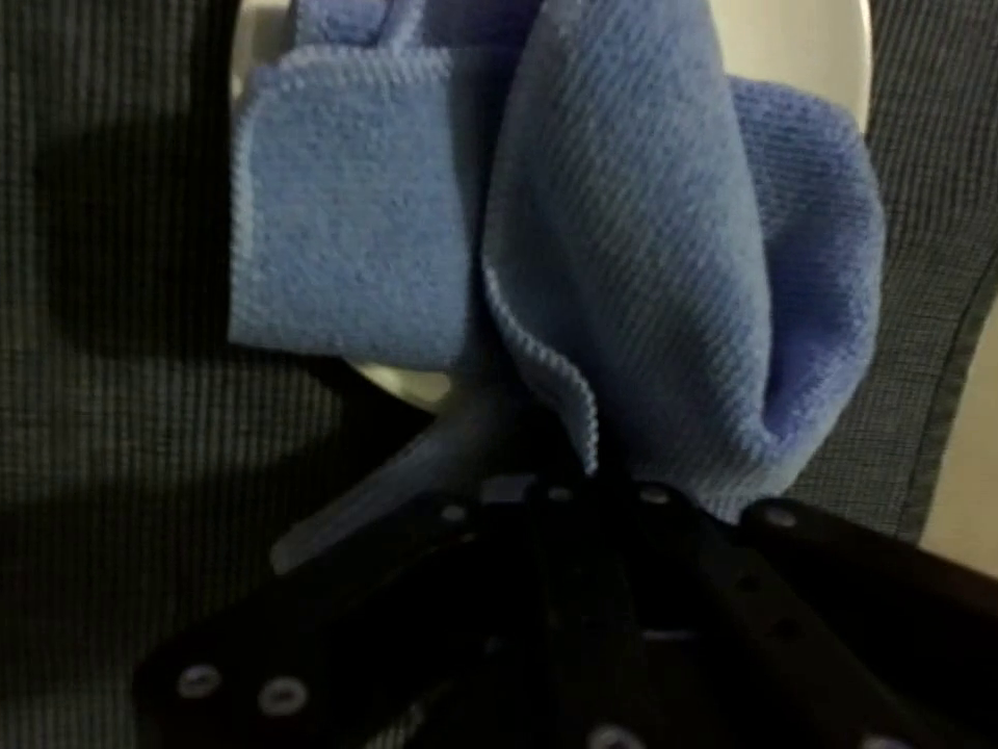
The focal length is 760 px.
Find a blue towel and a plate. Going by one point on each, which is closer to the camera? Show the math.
Blue towel: at (553, 175), depth ≈ 13.2 cm
Plate: at (793, 40), depth ≈ 17.0 cm
Depths: 13.2 < 17.0
Closer: blue towel
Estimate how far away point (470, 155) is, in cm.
14.2
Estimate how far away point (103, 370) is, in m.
0.173
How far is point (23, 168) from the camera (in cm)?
15.8
